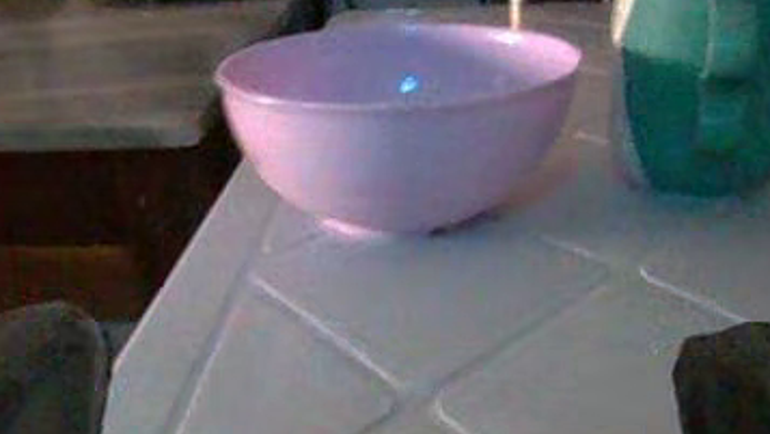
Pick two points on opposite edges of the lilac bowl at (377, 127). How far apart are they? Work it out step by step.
Real span ~ 12.1 cm
Opposite edges: (231, 127), (561, 127)
Span in pixels = 561 - 231 = 330 px
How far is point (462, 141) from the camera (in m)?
0.294
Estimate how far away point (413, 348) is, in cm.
27.2
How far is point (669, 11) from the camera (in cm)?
32.3
